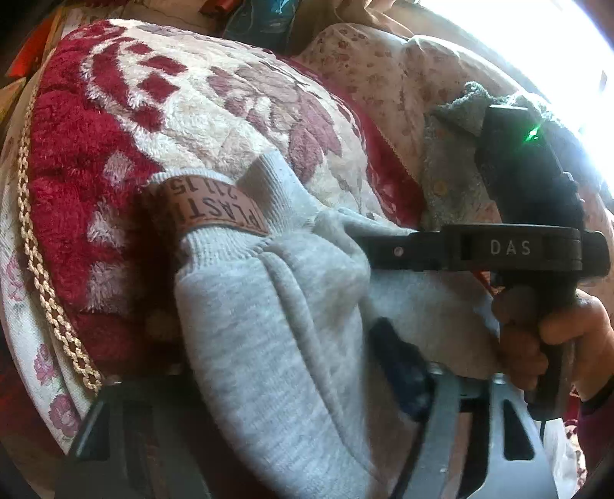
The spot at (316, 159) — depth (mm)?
Its depth is about 216 mm.
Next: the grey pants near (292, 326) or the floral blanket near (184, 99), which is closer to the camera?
The grey pants are nearer.
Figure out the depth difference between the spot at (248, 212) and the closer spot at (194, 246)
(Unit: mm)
It's 25 mm deeper.
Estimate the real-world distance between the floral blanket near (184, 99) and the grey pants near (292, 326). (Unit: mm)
Estimated: 141 mm.
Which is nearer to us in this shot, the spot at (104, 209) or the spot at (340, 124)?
I'd say the spot at (104, 209).
